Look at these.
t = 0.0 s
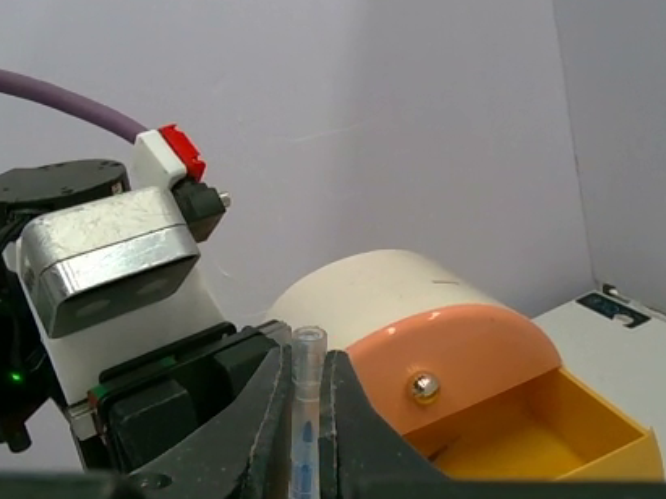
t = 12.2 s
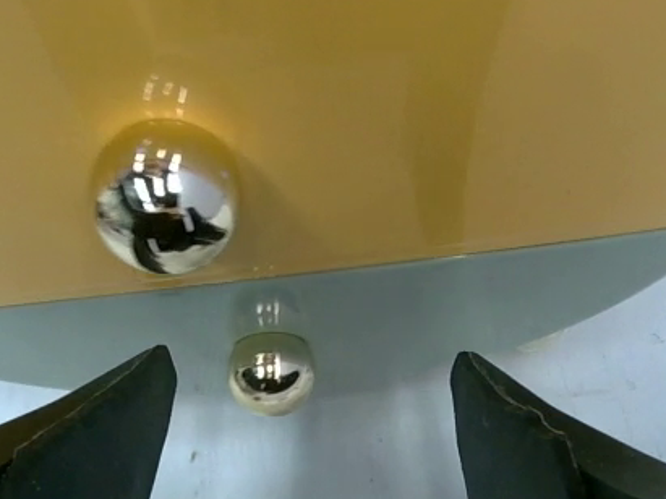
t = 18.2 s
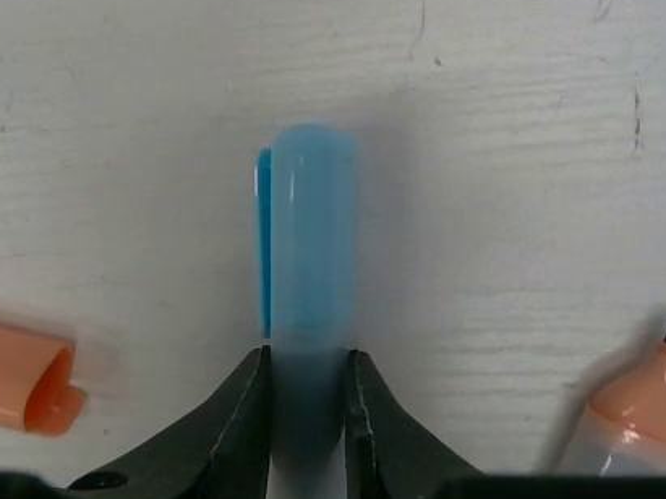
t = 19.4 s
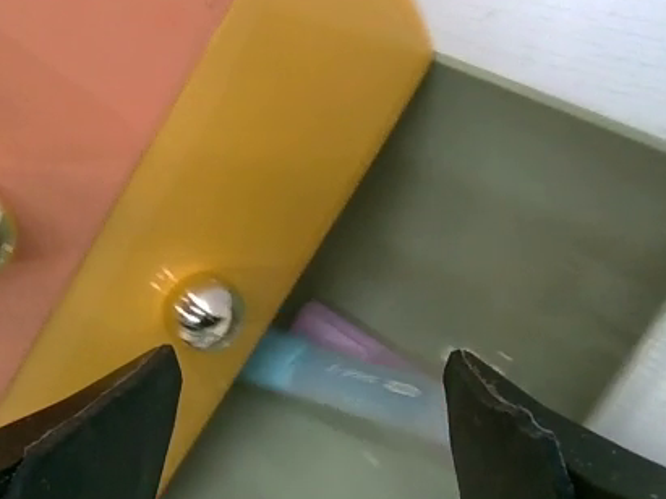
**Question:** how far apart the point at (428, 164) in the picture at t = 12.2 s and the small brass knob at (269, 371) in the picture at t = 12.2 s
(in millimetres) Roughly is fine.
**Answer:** 70

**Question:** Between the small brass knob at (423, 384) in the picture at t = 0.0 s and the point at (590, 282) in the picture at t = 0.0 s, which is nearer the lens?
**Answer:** small brass knob at (423, 384) in the picture at t = 0.0 s

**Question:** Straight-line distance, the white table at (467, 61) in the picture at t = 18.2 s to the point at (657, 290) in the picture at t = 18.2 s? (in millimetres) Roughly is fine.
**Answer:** 68

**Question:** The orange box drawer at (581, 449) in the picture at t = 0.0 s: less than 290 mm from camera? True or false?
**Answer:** False

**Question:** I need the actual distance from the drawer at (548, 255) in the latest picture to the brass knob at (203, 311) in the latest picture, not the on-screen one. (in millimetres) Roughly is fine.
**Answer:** 110

